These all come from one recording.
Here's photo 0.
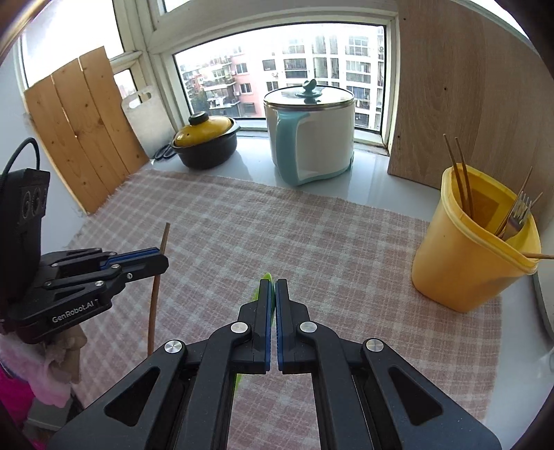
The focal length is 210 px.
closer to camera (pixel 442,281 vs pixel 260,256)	pixel 442,281
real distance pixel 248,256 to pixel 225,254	4 centimetres
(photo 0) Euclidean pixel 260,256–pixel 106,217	44 centimetres
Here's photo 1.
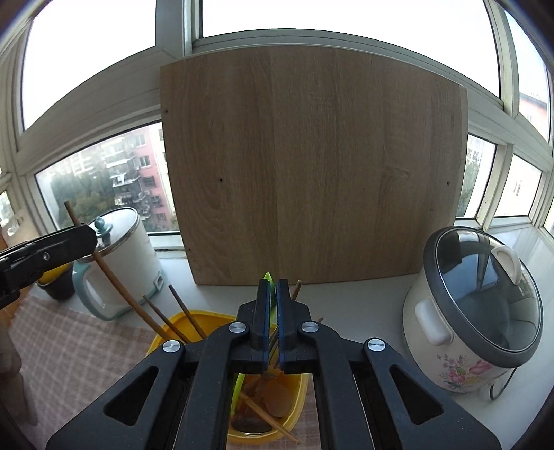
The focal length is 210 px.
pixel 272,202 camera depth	33 centimetres
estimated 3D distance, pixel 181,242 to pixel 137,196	17 centimetres
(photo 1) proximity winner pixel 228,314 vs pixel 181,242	pixel 228,314
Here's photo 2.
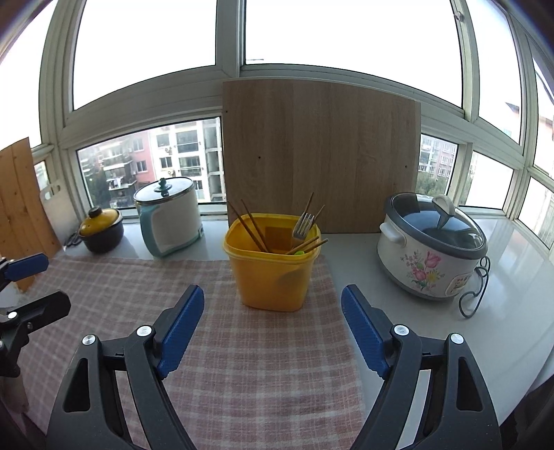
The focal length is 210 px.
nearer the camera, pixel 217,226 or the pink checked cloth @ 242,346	the pink checked cloth @ 242,346
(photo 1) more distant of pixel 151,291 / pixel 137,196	pixel 137,196
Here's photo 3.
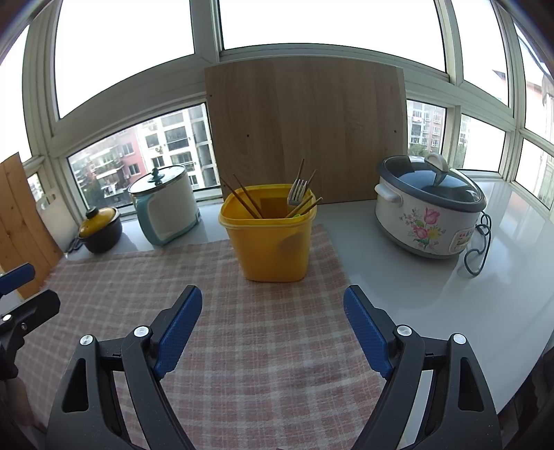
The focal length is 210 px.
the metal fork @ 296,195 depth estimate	34 centimetres
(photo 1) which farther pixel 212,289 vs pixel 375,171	pixel 212,289
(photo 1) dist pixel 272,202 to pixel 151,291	30 centimetres
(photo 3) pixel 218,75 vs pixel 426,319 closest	pixel 426,319
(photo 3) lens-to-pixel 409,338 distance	7 centimetres
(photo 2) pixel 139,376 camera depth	5 centimetres
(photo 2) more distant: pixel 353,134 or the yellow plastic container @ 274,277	pixel 353,134
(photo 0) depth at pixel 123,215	42 centimetres
